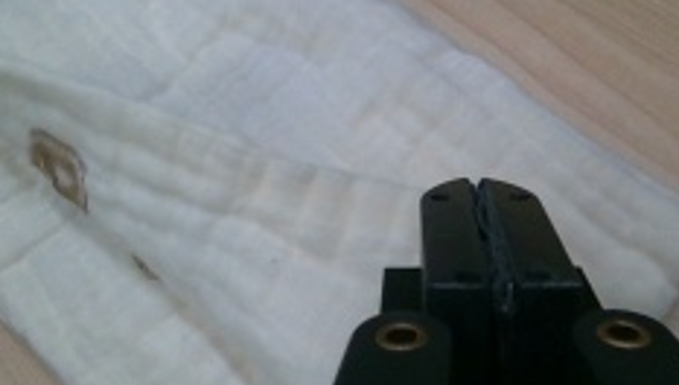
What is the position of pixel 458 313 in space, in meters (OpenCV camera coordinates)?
(0.014, 0.014, 0.074)

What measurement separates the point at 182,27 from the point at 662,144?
0.147 m

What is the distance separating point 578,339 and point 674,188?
0.327 ft

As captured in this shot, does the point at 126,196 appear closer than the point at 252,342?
No

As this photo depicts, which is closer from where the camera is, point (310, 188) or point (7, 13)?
point (310, 188)

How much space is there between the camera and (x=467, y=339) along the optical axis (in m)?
0.075

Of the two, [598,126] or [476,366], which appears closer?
[476,366]

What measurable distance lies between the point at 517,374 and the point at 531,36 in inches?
5.11

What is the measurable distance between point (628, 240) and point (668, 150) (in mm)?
48

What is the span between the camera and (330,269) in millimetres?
141

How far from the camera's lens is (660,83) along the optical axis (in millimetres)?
160

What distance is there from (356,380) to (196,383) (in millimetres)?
98

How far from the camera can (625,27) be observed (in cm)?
17.2

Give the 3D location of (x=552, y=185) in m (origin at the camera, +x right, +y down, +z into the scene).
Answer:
(0.047, -0.002, 0.134)

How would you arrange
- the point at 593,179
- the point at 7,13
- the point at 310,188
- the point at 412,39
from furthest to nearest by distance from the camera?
the point at 7,13 > the point at 412,39 > the point at 310,188 > the point at 593,179

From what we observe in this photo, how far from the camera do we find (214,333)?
0.502 ft

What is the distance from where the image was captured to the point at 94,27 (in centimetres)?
21.7

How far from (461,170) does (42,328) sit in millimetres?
112

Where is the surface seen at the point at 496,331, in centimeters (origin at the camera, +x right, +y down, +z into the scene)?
(1.9, 1.7, 7.6)

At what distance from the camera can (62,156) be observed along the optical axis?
187mm

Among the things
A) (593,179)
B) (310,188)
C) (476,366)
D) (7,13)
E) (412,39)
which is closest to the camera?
(476,366)

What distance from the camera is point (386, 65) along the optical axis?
0.173 m

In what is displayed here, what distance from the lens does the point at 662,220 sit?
115 mm
